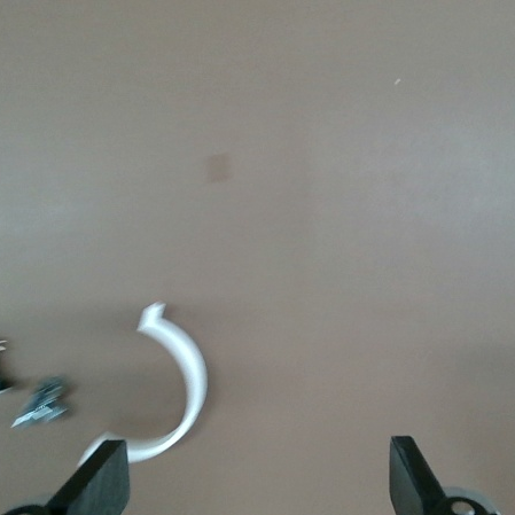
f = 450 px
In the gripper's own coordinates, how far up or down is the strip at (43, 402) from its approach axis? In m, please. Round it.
Down 0.10 m.
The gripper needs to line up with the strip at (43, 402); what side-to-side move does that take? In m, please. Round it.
Left 0.27 m.
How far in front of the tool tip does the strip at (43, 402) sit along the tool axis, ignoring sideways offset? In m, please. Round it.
0.32 m.
